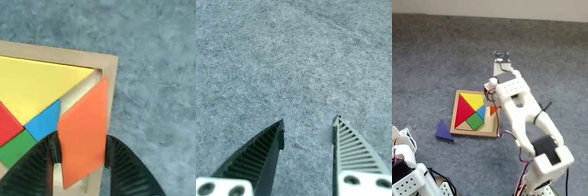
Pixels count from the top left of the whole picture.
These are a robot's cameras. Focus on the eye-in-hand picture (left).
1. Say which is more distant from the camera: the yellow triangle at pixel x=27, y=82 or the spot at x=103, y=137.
The yellow triangle at pixel x=27, y=82 sits farther back.
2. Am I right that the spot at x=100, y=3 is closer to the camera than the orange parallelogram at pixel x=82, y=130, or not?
no
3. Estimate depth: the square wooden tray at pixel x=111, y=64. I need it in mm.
Close to 140 mm.
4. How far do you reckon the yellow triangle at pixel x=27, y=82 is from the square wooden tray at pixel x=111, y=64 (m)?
Roughly 0.060 m.
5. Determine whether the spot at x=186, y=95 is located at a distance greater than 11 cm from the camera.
yes
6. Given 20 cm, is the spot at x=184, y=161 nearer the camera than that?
yes
